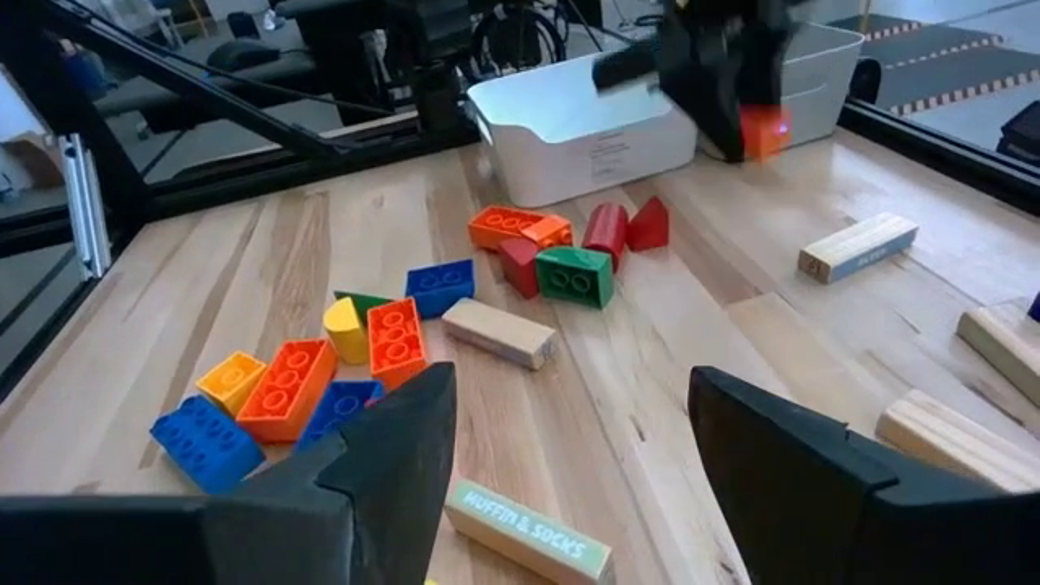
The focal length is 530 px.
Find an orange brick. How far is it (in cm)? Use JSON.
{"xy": [395, 346], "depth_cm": 31.7}
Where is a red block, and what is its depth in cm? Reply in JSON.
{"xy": [608, 225], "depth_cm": 37.9}
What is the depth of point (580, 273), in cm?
34.1
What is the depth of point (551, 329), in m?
0.318
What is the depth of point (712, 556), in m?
0.214
